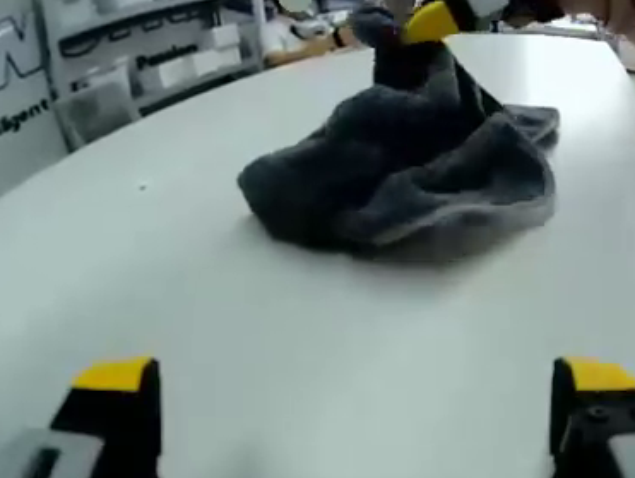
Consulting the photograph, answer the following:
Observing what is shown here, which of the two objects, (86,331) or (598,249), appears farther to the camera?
(86,331)

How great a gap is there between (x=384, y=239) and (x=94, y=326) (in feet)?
0.76

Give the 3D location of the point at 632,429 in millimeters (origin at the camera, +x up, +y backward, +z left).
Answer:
(-47, -50, -68)

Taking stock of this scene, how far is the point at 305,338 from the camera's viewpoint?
0.665ft

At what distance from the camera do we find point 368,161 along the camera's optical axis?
24.6cm

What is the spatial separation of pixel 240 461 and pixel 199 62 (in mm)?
2448

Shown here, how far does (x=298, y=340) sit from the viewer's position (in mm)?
202

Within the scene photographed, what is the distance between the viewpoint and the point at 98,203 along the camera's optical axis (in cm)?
45.2

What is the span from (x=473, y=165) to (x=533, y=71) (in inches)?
25.57

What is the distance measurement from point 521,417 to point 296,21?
6.026 ft

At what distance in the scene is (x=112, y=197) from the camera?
1.490ft

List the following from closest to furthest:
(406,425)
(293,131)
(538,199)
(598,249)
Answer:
(406,425) < (598,249) < (538,199) < (293,131)

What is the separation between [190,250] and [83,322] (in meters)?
0.12

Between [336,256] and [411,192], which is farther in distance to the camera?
[336,256]

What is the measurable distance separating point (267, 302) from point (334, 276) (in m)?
0.05

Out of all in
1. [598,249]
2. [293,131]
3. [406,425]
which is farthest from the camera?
[293,131]

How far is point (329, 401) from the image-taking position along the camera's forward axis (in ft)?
0.54

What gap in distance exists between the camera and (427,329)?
0.19m

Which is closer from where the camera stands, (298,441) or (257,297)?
(298,441)

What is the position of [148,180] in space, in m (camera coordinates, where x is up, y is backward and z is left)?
(0.077, -0.476, 0.247)

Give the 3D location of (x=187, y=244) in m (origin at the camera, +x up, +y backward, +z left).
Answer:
(-0.007, -0.313, 0.118)

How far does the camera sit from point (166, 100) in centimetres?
236.2

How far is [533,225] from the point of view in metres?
0.23
